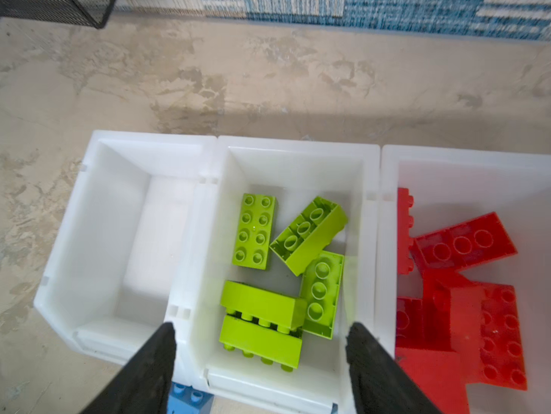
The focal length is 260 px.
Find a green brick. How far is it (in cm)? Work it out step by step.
Position in the image: (312, 231)
Edge pixels: (284, 261), (339, 205)
Apparent span = sqrt((339 - 284)**2 + (261 - 205)**2) = 78 px
Actual span ~ 6.3 cm
Depth = focal length * actual span / apparent span = 260 * 6.3 / 78 = 21.0 cm
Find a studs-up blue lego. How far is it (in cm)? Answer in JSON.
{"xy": [188, 403], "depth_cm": 19.9}
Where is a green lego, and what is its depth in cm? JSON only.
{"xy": [320, 280], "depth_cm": 22.1}
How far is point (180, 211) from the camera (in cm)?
27.6
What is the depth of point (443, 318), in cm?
16.8
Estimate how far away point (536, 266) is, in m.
0.174
